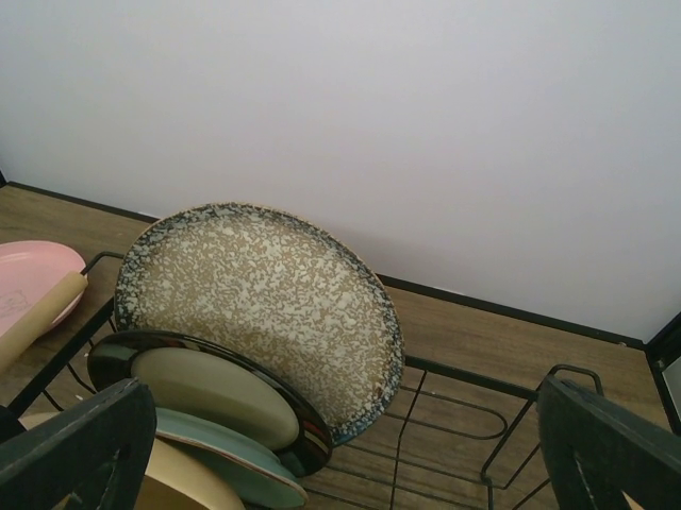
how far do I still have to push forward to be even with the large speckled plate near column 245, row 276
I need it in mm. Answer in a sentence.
Along where the gripper points, the separation between its tips and the large speckled plate near column 245, row 276 is 247 mm.
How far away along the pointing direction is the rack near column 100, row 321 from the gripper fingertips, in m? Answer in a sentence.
The fingertips would come level with the rack near column 100, row 321 after a forward move of 0.242 m.
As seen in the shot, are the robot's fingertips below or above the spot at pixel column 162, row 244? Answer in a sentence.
The robot's fingertips appear below the spot at pixel column 162, row 244 in the shot.
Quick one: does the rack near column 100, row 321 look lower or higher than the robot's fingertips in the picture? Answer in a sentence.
In the picture, the rack near column 100, row 321 appears higher than the robot's fingertips.
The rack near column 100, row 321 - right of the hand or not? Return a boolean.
False
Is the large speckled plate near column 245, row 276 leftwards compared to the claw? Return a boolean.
True
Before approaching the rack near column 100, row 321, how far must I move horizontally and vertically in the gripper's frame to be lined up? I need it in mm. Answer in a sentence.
In the gripper frame, pointing the fingers straight at the rack near column 100, row 321 calls for a shift of 223 mm left and 144 mm down.
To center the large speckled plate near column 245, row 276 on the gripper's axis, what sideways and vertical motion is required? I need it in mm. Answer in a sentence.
Aligning the claw with the large speckled plate near column 245, row 276 in the gripper's frame takes 86 mm left and 99 mm down.
